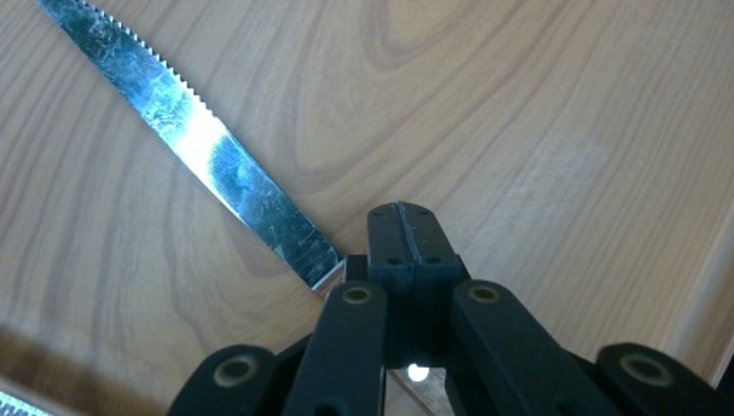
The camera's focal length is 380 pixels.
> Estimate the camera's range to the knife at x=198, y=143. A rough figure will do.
It's about 0.11 m away.
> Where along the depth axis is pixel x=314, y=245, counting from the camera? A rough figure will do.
0.11 m.
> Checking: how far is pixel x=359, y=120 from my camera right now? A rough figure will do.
I'd say 0.11 m.
